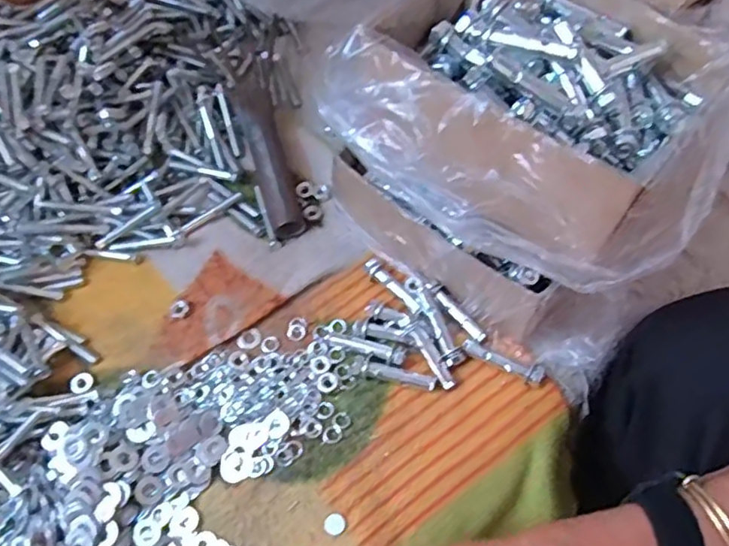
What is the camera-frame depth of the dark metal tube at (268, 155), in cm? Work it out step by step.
Edges: (244, 76), (291, 238)
Real size across the line of sight ≈ 13.3 cm
Size in the image = √((291 − 244)² + (238 − 76)²) = 169 px
Focal length ≈ 600 px
Depth = focal length × real size ÷ size in the image = 600 × 13.3 ÷ 169 = 47.2 cm
